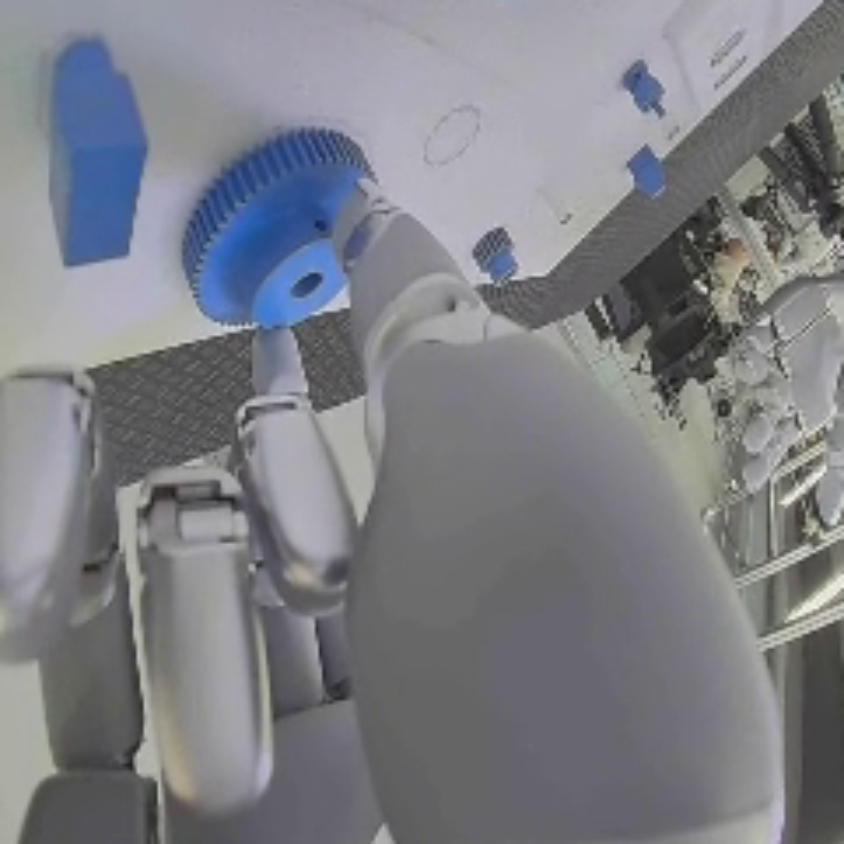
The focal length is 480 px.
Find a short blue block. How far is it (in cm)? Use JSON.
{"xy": [99, 148], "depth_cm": 5.5}
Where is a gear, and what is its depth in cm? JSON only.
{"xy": [281, 229], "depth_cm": 11.8}
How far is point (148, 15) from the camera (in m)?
0.065
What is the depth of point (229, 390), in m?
0.238
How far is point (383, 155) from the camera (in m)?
0.142
